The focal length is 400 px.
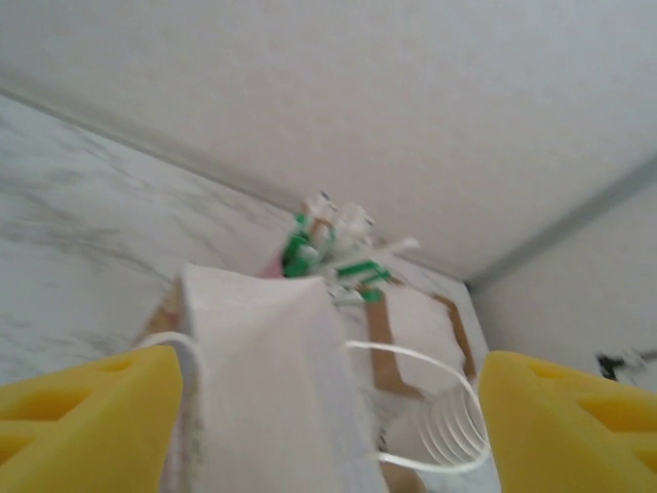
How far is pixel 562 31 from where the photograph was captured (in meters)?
0.577

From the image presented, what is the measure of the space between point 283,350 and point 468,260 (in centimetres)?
83.6

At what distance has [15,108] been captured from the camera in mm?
564

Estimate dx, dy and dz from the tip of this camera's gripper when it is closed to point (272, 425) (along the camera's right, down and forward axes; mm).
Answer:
(-37, 89, 168)

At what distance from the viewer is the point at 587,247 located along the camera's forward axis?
87.8 centimetres

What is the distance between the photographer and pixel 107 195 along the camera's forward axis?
570 millimetres

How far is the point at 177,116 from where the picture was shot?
2.109 feet

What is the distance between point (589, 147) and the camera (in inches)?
29.81

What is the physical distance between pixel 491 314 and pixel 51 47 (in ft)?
3.402

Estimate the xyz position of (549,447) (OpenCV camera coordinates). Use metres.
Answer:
(0.037, 0.034, 0.066)

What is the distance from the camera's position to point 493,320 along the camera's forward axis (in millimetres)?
1014

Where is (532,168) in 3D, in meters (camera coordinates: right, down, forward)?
(0.408, -0.153, 0.789)

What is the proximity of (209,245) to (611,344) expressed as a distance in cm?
78.5

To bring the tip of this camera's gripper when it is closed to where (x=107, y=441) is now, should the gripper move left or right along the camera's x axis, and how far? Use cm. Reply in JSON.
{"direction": "left", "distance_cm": 3.8}

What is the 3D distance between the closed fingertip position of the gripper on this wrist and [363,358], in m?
0.612

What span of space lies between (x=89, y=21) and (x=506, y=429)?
0.659 metres

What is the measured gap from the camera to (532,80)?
25.03 inches

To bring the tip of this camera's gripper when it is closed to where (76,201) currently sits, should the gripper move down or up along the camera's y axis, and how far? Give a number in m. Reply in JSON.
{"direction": "up", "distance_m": 0.089}

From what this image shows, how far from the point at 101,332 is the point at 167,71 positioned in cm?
37.9

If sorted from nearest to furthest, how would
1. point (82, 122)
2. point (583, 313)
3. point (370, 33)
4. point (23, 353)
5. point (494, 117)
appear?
point (23, 353), point (370, 33), point (82, 122), point (494, 117), point (583, 313)

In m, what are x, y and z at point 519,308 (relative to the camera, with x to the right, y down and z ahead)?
(0.471, 0.153, 0.970)

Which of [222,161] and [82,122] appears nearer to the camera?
[82,122]

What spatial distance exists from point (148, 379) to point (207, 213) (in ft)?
2.006

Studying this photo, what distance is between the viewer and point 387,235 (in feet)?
2.995

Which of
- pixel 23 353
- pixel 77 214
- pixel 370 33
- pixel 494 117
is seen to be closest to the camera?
pixel 23 353

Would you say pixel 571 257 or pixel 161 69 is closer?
pixel 161 69

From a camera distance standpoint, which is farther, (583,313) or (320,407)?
(583,313)
